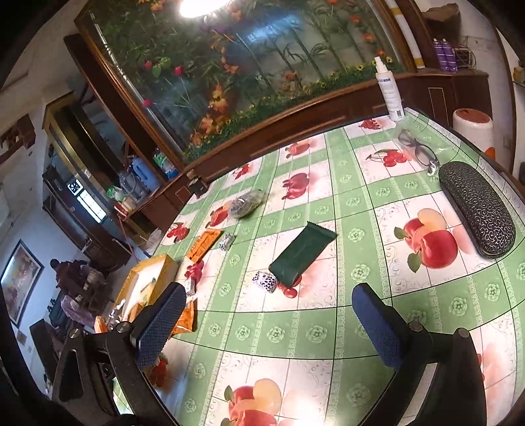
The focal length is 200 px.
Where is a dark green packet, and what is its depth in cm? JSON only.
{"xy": [301, 254], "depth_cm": 26.3}
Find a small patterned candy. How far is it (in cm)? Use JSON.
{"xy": [267, 280], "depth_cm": 24.9}
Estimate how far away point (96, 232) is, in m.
2.703
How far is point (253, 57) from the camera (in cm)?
88.9
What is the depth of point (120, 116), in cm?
115.4
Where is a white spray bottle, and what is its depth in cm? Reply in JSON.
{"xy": [388, 90], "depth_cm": 33.2}
